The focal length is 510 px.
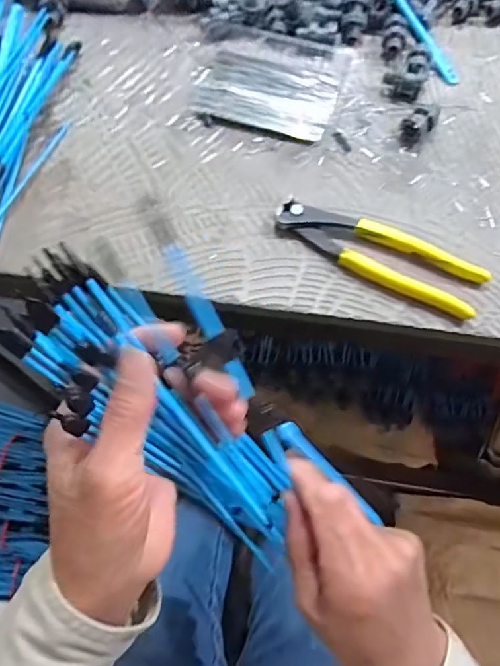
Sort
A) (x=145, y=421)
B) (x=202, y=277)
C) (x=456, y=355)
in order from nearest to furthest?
(x=145, y=421)
(x=202, y=277)
(x=456, y=355)

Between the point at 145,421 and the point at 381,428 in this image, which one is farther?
the point at 381,428

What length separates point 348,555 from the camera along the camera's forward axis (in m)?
0.23

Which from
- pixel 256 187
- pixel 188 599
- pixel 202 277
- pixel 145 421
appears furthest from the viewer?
pixel 188 599

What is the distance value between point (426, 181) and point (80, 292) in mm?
319

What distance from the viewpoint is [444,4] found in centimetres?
51.2

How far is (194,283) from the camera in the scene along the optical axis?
38.5 cm

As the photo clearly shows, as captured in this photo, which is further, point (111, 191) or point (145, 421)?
point (111, 191)

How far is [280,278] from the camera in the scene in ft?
1.28

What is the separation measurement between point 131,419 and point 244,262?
202mm

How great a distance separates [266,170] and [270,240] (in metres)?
0.07

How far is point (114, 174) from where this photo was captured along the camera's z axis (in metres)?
0.44

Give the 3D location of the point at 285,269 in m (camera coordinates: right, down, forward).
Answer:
(0.028, -0.049, 0.395)

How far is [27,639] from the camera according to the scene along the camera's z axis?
8.74 inches

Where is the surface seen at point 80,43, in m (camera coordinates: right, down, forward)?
(-0.161, -0.275, 0.501)

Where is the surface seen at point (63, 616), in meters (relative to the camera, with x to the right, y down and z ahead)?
(-0.080, 0.122, 0.216)

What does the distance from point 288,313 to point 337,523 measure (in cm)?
18.0

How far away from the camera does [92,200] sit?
42.4 centimetres

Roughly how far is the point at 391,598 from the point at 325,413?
27.33 inches

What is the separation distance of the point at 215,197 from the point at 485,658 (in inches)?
31.99

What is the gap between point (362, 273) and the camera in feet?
1.26

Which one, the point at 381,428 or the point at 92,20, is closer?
the point at 92,20

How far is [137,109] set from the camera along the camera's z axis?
474mm
